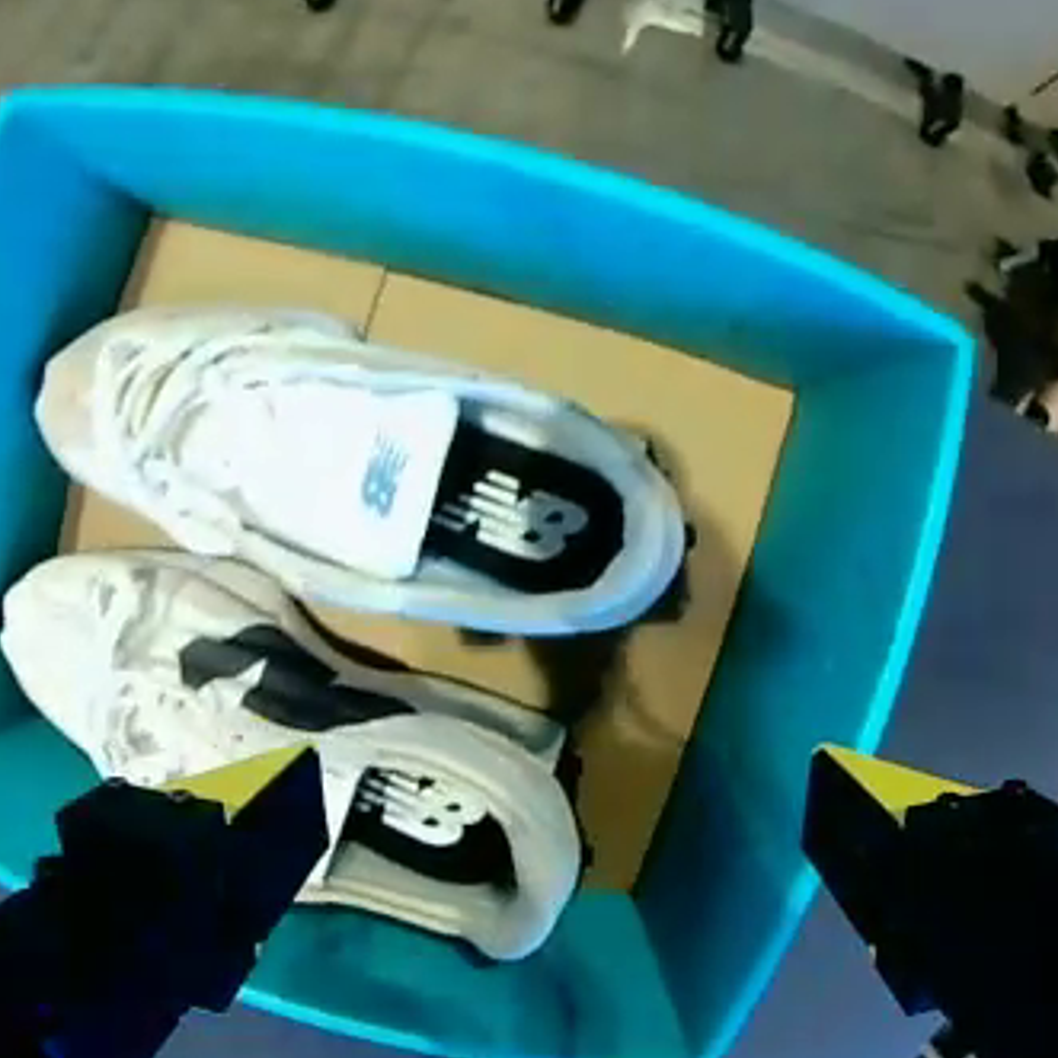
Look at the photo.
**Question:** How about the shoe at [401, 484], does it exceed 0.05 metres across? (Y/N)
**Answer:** Y

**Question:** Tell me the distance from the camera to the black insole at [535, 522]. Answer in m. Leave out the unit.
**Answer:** 0.270

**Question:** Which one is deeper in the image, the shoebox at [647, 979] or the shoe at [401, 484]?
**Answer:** shoebox

